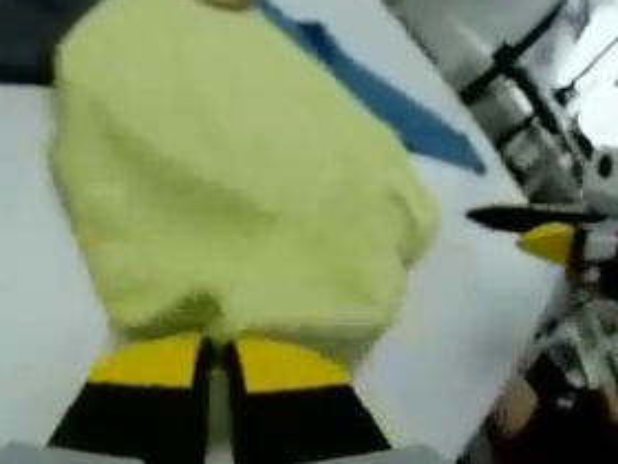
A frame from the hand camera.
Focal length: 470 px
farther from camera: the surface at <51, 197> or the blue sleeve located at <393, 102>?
the blue sleeve located at <393, 102>
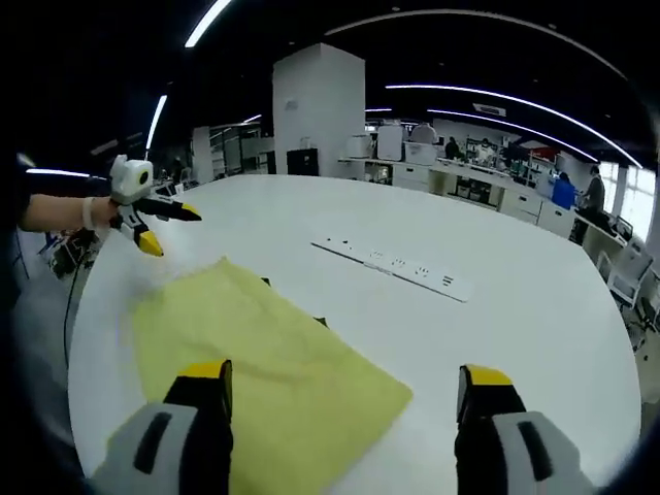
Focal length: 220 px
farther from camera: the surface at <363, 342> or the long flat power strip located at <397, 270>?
the long flat power strip located at <397, 270>
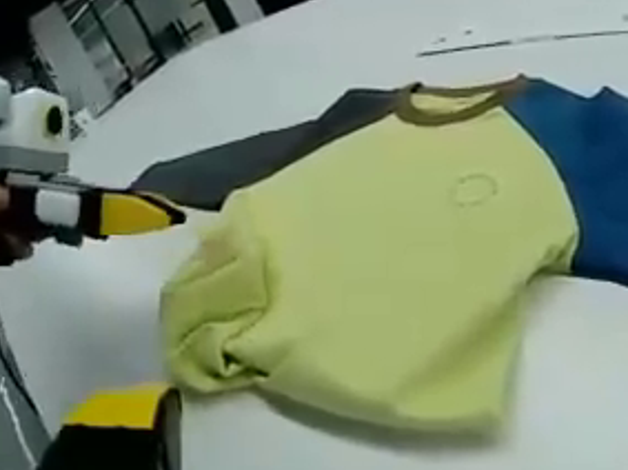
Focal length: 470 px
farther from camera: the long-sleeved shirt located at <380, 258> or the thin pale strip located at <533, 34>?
the thin pale strip
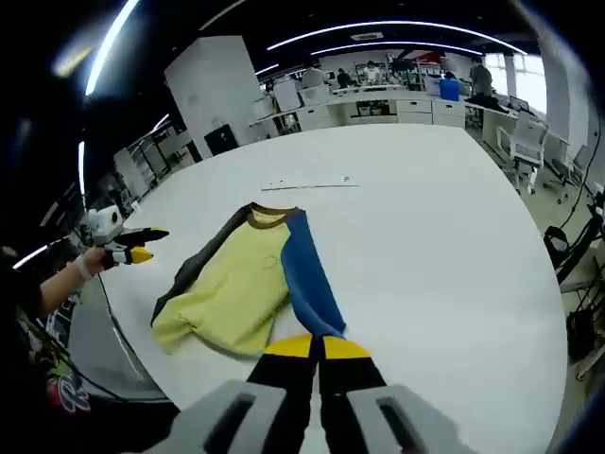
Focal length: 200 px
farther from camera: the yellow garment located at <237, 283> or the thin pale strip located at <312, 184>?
the thin pale strip
